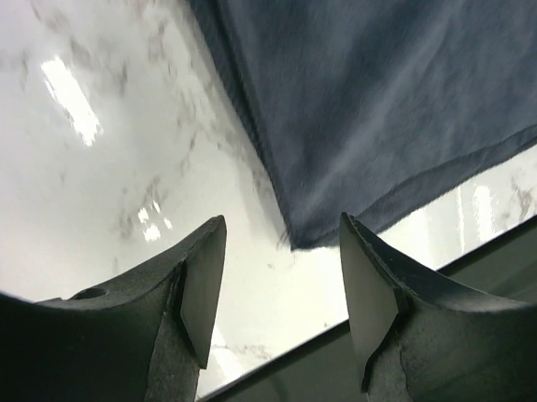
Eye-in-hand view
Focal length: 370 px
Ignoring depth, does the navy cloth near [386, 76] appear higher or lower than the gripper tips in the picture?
higher
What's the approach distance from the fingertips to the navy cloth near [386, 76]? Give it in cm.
9.1
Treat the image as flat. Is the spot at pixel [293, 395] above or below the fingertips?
below
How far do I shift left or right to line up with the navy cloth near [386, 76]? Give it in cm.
right 5.8
